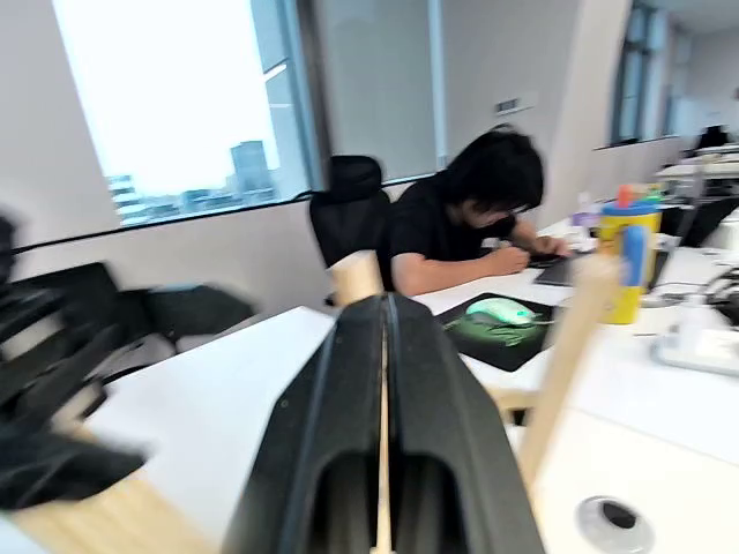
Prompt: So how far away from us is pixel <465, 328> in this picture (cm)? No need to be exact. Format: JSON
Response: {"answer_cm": 68}

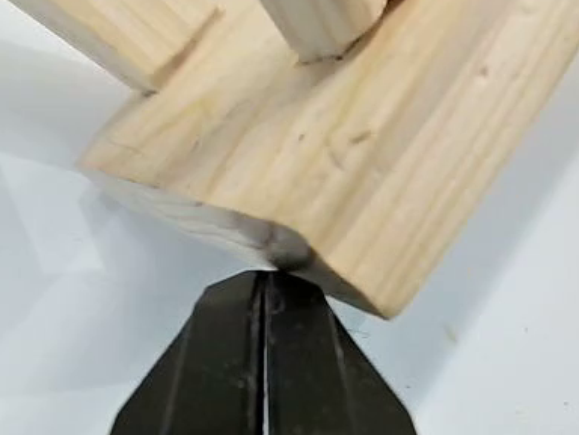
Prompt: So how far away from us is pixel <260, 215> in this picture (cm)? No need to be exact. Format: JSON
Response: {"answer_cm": 7}

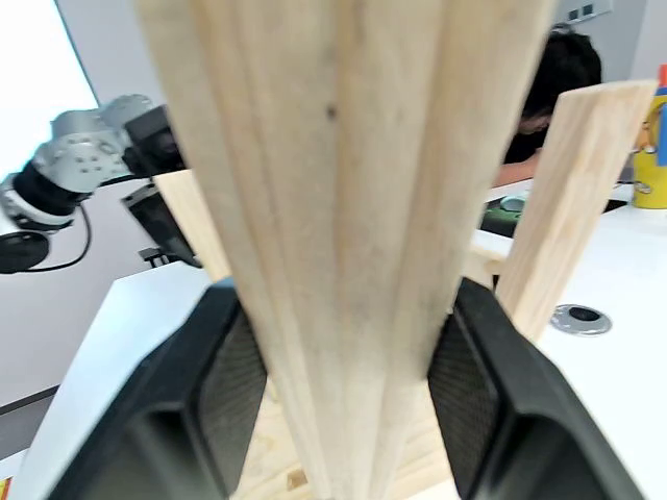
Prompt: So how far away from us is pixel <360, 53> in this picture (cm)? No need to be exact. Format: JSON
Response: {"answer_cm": 4}

